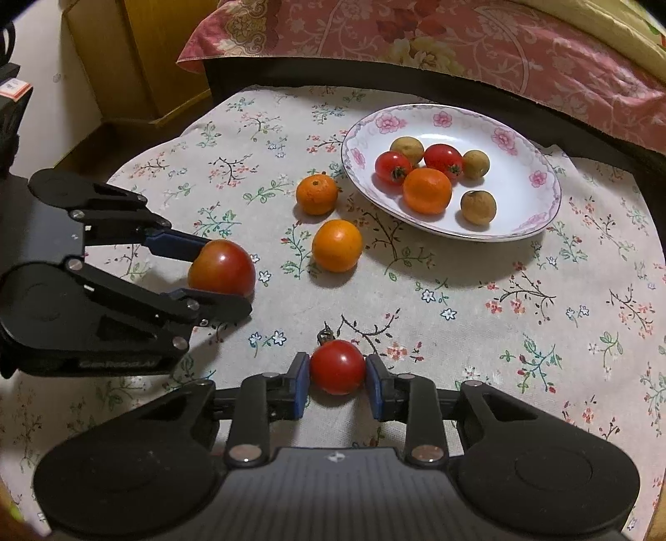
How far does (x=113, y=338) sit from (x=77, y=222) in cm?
7.0

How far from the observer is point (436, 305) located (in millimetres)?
189

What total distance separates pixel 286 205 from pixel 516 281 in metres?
0.19

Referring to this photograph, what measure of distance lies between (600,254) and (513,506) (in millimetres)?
258

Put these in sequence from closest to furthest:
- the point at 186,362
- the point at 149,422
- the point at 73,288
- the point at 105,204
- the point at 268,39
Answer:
the point at 149,422, the point at 73,288, the point at 105,204, the point at 186,362, the point at 268,39

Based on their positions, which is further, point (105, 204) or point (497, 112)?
point (497, 112)

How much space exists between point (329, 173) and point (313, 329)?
148mm

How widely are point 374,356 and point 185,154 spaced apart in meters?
0.31

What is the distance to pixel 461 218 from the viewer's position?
0.21 meters

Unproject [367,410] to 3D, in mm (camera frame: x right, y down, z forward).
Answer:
(18, 65, 159)

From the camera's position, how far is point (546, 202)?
0.19m

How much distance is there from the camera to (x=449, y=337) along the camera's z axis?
6.93 inches

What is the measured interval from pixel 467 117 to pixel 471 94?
0.183 feet

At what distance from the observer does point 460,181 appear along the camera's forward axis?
0.24 metres

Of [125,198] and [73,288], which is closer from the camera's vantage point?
[73,288]

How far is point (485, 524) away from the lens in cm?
3.5

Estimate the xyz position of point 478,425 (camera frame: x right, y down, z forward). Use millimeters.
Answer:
(36, 34, 66)

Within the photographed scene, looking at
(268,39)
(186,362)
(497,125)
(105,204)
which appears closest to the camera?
(105,204)

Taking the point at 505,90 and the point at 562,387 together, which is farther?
the point at 505,90

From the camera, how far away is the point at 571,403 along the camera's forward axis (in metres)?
0.14

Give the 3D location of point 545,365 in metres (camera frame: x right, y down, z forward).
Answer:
(0.130, 0.047, 0.156)

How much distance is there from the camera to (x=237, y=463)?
0.177 feet

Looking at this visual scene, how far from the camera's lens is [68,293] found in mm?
90
